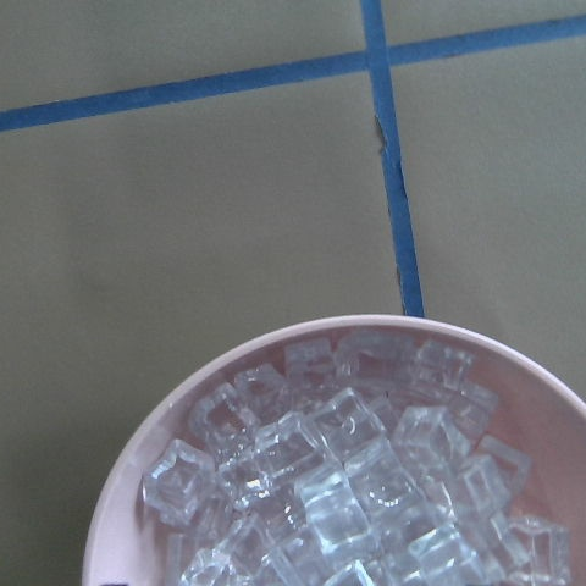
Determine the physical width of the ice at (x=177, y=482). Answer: Roughly 0.026 m.
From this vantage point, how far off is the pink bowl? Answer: Close to 0.217 m.
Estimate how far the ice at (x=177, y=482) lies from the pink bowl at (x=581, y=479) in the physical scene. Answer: That's roughly 0.159 m.
